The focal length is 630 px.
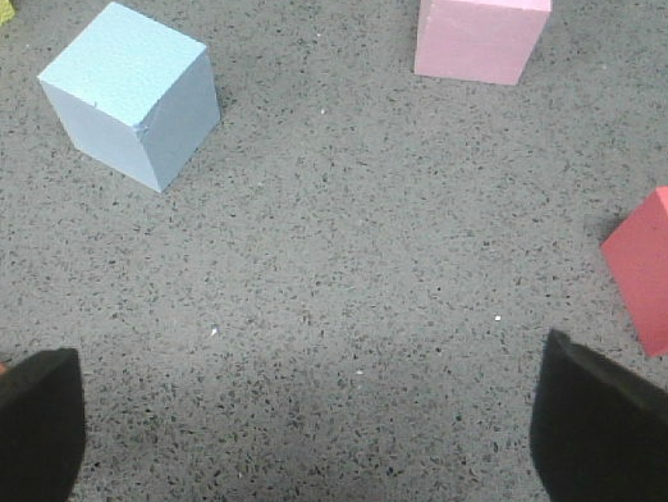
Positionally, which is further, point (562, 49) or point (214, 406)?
point (562, 49)

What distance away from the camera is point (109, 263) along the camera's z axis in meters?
0.32

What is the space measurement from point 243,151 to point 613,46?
0.24m

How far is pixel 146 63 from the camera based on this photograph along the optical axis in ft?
1.00

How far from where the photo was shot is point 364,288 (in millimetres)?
324

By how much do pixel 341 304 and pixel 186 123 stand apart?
0.13 metres

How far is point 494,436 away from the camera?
0.29 m

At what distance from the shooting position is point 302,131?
36.6 centimetres

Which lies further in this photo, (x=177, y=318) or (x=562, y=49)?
(x=562, y=49)

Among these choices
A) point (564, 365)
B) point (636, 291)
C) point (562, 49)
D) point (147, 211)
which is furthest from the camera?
point (562, 49)

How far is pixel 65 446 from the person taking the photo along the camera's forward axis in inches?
3.59

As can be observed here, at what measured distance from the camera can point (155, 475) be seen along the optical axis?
0.28m

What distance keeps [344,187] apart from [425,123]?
2.59 inches

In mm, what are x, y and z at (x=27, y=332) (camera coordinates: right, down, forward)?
(-151, 40, 305)

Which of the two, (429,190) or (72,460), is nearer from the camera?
(72,460)

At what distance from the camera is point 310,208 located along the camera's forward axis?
1.126 ft

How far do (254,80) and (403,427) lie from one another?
22.1 centimetres

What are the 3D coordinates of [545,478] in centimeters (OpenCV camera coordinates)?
(3.2, 3.4, 9.7)

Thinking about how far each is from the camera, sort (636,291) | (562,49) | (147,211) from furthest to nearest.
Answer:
(562,49), (147,211), (636,291)

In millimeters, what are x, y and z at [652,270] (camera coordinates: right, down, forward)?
(147, 9, 300)

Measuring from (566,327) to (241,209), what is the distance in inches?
7.01

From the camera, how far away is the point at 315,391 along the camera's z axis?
300 millimetres

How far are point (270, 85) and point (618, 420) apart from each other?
33.1 centimetres
